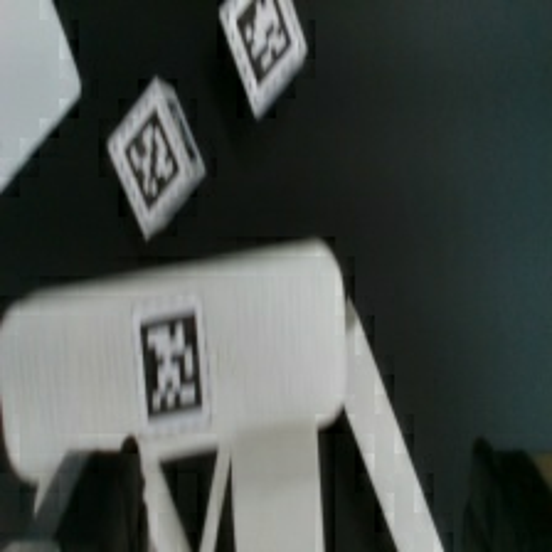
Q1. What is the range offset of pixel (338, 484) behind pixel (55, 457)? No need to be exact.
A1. 4 in

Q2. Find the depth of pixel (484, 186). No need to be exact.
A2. 9 in

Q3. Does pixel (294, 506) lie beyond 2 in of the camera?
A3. Yes

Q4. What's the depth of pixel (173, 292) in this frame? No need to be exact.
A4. 5 in

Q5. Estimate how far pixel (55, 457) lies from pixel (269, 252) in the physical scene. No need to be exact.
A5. 3 in

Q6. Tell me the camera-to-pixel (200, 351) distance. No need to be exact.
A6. 5 in

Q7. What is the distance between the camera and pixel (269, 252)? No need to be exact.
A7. 5 in

